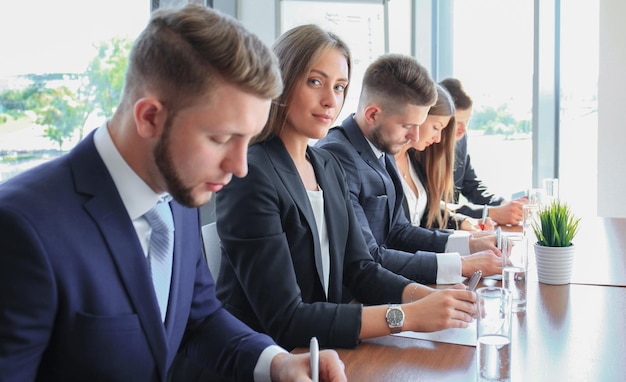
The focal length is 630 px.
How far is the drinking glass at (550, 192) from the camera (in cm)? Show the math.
Edge pixels: (550, 178), (551, 202)
Real span ≈ 10.3 cm
Apparent span = √((551 − 550)² + (202 − 178)²) = 24 px
Depth = focal length × real span / apparent span = 630 × 10.3 / 24 = 270.4 cm
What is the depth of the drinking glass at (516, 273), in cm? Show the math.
Edge pixels: (514, 234), (515, 312)
Real span ≈ 20.3 cm
Apparent span = √((515 − 514)² + (312 − 234)²) = 78 px
Depth = focal length × real span / apparent span = 630 × 20.3 / 78 = 164.0 cm
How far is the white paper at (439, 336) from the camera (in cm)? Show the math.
Edge pixels: (393, 335), (476, 321)
Real span ≈ 18.3 cm
Apparent span = √((476 − 393)² + (335 − 321)²) = 84 px
Depth = focal length × real span / apparent span = 630 × 18.3 / 84 = 137.2 cm
